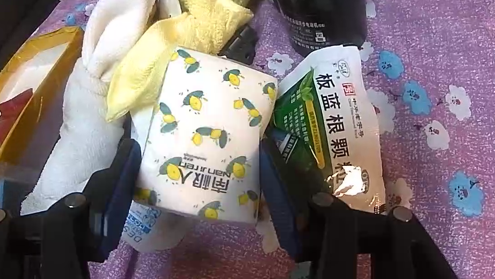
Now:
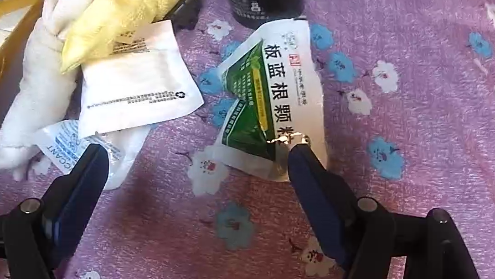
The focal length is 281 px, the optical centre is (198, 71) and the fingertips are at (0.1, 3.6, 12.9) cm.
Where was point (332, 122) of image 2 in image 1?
[411, 160]
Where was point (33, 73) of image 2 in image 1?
[75, 119]
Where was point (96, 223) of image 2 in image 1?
out of view
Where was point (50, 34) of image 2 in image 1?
[92, 76]
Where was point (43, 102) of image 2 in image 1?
[88, 152]
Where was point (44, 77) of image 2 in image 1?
[88, 124]
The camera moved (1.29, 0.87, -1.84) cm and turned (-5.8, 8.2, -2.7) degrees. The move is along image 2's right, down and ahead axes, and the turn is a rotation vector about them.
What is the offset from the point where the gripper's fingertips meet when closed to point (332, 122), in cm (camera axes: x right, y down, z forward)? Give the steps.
In image 1: (411, 160)
Lens distortion: too large to triangulate
Depth ≈ 13.7 cm
Right of the camera ≈ 7.2 cm
Down from the camera ≈ 2.7 cm
Offset = (right, down, depth) - fingertips = (7.2, 2.7, 13.7) - (0.1, 3.6, 12.9) = (7.1, -0.9, 0.8) cm
Between the fingers? no
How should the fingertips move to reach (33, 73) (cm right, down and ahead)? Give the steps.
In image 1: (75, 119)
Lens distortion: too large to triangulate
Depth ≈ 16.4 cm
Right of the camera ≈ -10.9 cm
Down from the camera ≈ 0.1 cm
Offset = (right, down, depth) - fingertips = (-10.9, 0.1, 16.4) - (0.1, 3.6, 12.9) = (-11.0, -3.5, 3.5) cm
Between the fingers? no
